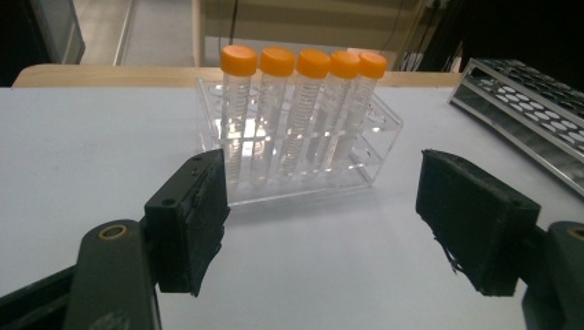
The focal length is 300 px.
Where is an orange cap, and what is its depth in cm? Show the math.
Location: (237, 55)
Edges: (221, 61), (256, 61)
Apparent span = 256 - 221 = 35 px
Actual span ≈ 2.1 cm
Depth = focal length * actual span / apparent span = 300 * 2.1 / 35 = 18.0 cm
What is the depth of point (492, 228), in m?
0.07
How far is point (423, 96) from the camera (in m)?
0.47
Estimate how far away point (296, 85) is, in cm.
19.7
